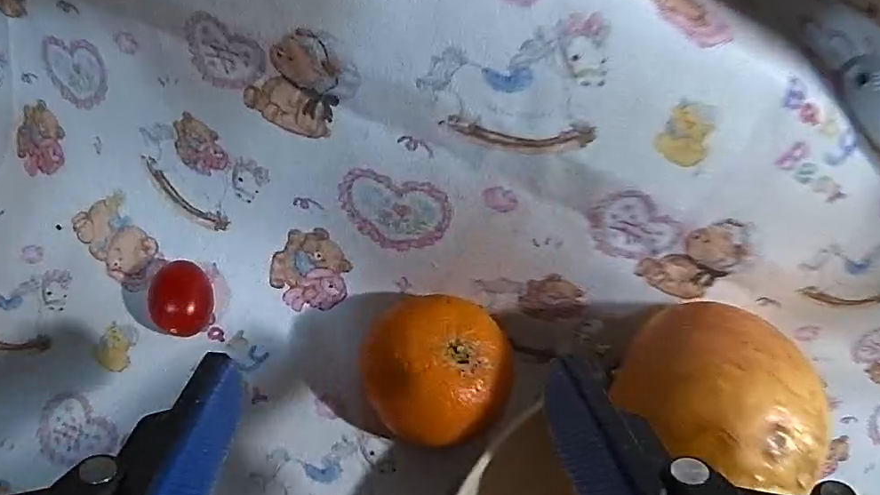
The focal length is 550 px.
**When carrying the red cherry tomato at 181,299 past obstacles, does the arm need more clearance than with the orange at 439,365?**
no

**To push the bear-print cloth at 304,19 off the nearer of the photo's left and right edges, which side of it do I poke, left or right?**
right

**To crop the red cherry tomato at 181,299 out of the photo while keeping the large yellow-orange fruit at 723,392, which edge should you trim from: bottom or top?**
top

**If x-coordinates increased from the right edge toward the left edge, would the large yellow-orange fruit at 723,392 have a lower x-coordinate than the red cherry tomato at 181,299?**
yes

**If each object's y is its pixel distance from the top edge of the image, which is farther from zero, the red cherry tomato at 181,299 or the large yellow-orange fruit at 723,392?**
the large yellow-orange fruit

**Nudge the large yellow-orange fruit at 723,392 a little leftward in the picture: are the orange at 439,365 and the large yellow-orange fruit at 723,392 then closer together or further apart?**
closer together

